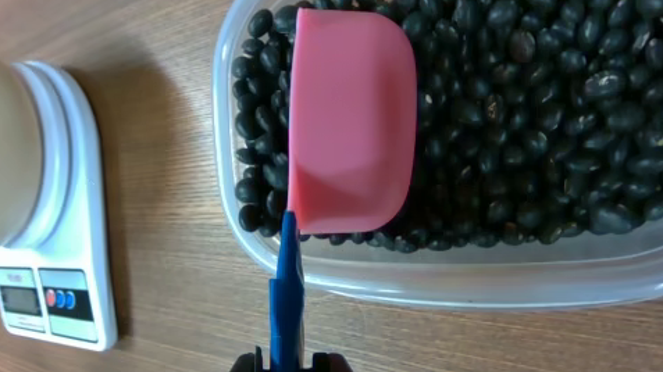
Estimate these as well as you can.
- Find the distance between the white scale and the camera. I need it in inches. A rough figure will do. Answer in JSON.
- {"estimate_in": 13}
- Can you tell whether the pink scoop is broader than 2.4 in? Answer in JSON.
- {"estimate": false}
- Give me the direct distance from the white scale at (x=50, y=263) to the pink scoop at (x=352, y=88). I need it in inches. A rough figure will do. Answer in JSON.
- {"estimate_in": 12}
